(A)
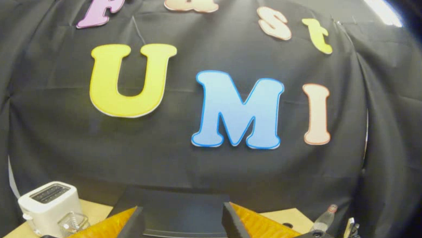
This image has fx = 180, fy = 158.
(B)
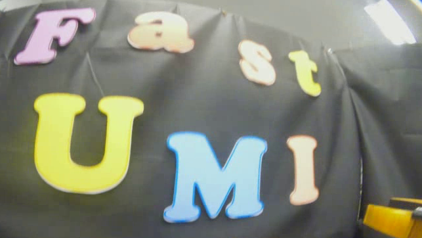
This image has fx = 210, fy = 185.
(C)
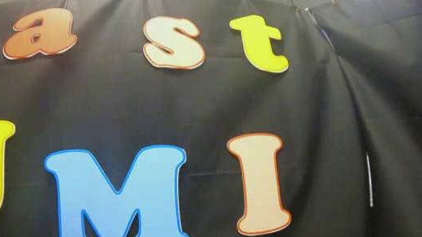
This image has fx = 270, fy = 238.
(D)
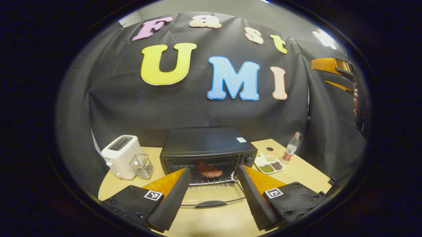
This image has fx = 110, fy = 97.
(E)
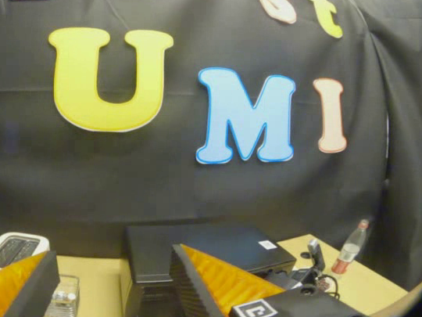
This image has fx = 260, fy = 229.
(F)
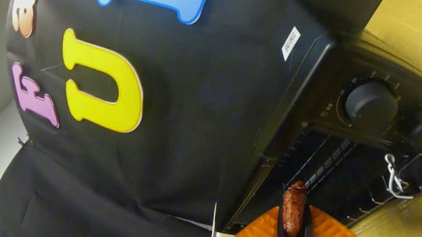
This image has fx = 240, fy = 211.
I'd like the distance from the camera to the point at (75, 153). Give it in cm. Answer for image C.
53 centimeters.
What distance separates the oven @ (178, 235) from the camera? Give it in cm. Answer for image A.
Looks like 28 centimeters.
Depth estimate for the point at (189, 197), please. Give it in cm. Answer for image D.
Approximately 29 centimeters.
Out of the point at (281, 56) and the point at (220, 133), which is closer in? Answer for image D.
The point at (220, 133), I think.
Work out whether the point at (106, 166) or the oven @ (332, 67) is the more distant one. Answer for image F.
The point at (106, 166).
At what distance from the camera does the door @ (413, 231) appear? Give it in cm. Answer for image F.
The camera is 15 centimeters from the door @ (413, 231).
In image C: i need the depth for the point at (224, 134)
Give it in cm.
Depth: 68 centimeters.
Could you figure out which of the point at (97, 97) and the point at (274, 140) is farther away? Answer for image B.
Probably the point at (274, 140).
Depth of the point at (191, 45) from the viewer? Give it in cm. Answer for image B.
Estimated at 79 centimeters.
